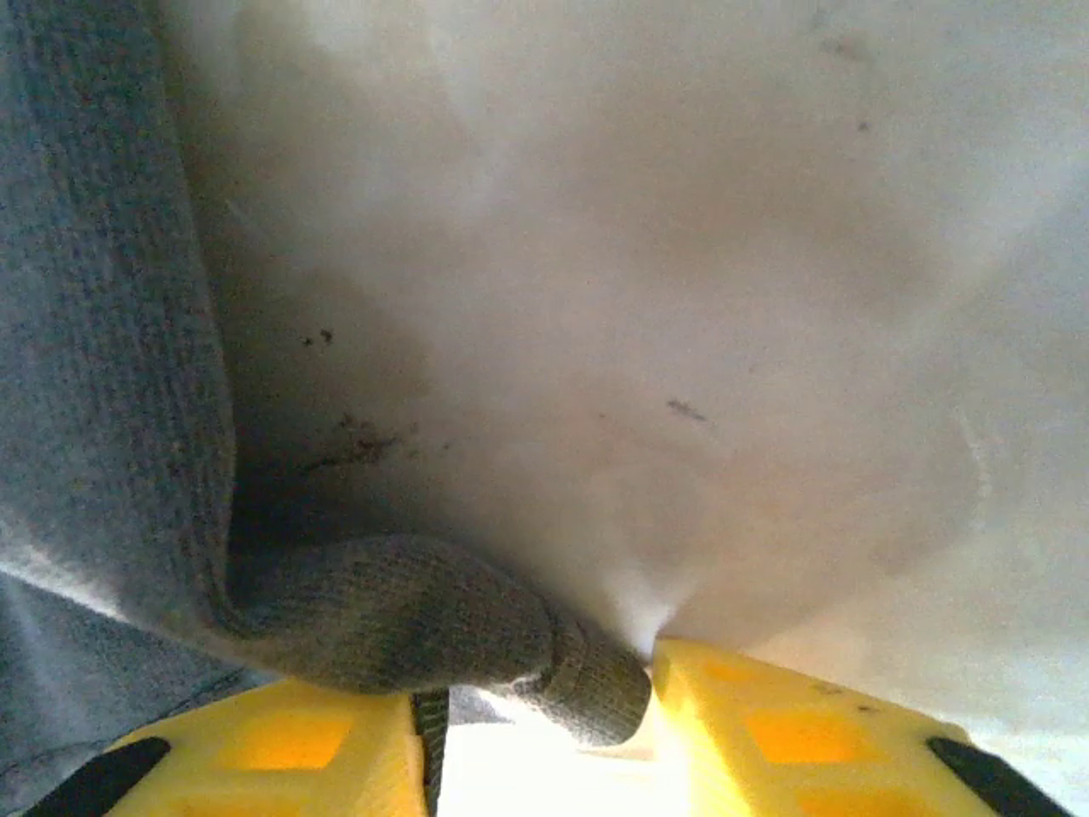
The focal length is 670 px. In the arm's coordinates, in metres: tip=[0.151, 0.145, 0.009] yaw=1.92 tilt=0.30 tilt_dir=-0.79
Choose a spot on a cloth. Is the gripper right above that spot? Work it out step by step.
Cloth: pixel (130, 562)
Spot straight below the gripper: (549, 668)
Error right in the picture ~ -0.034 m
Error up in the picture ~ 0.036 m
Picture right, in the arm's axes = (cos(yaw), sin(yaw)) = (cos(1.92), sin(1.92)) = (-0.342, 0.940)
Picture up, in the arm's axes = (-sin(yaw), cos(yaw)) = (-0.940, -0.342)
Move = error right * picture right + error up * picture up = -0.034 * (-0.342, 0.940) + 0.036 * (-0.940, -0.342) = (-0.022, -0.044) m
Goal = tip + move = (0.151, 0.145) + (-0.022, -0.044) = (0.129, 0.101) m
Distance to move = sqrt((-0.022)**2 + (-0.044)**2) = 0.049 m
Lined up (within 0.02 m)? 0.049 >= 0.02, so no
